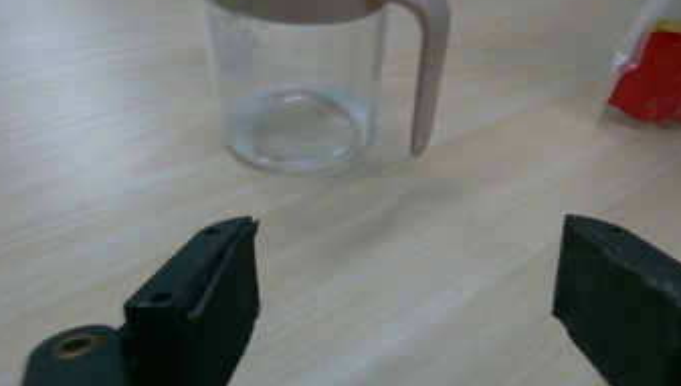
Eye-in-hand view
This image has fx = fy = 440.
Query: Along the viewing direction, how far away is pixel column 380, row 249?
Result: Pixel column 380, row 249 is at a depth of 185 mm.
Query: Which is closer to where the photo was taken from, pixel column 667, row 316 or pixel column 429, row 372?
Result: For pixel column 667, row 316 versus pixel column 429, row 372, closer to the camera is pixel column 667, row 316.
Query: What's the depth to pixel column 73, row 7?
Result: Along the camera's viewing axis, pixel column 73, row 7 is 321 mm out.
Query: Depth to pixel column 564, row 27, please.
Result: The camera is separated from pixel column 564, row 27 by 368 mm.
